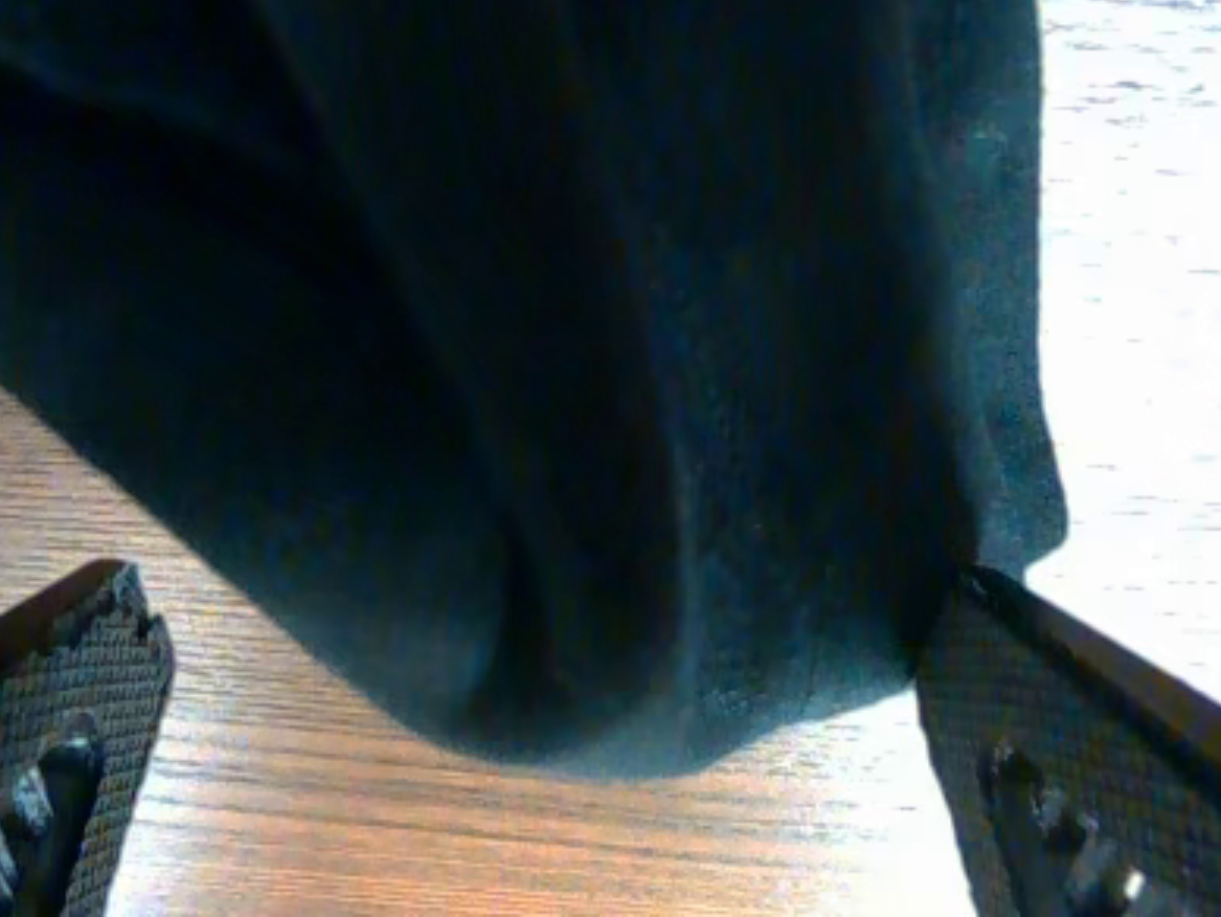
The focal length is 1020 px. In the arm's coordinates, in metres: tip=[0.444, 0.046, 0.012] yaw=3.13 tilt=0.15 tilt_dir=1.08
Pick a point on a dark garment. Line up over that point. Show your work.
Dark garment: pixel (419, 136)
Going straight down, the gripper lands at: (538, 722)
Gap right in the image ~ -0.009 m
Gap up in the image ~ 0.054 m
Image right, in the arm's axes = (cos(yaw), sin(yaw)) = (cos(3.13), sin(3.13)) = (-1.000, 0.012)
Image up, in the arm's axes = (-sin(yaw), cos(yaw)) = (-0.012, -1.000)
Move = gap right * image right + gap up * image up = -0.009 * (-1.000, 0.012) + 0.054 * (-0.012, -1.000) = (0.008, -0.054) m
New position = tip + move = (0.444, 0.046) + (0.008, -0.054) = (0.452, -0.008) m
Length of the move = sqrt(0.008**2 + (-0.054)**2) = 0.055 m
Lined up to begin with (within 0.02 m)? 0.055 >= 0.02, so no
